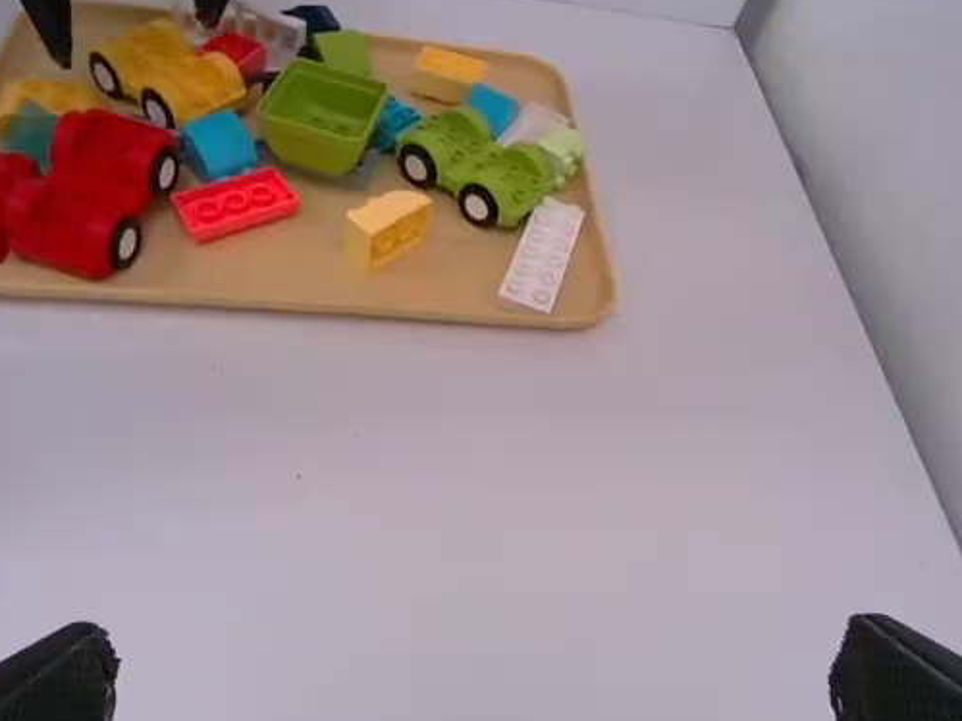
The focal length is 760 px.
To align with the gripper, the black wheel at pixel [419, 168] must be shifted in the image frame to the right.
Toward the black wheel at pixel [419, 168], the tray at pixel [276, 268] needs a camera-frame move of 7.6 cm to the right, 7.1 cm up and 5.2 cm forward.
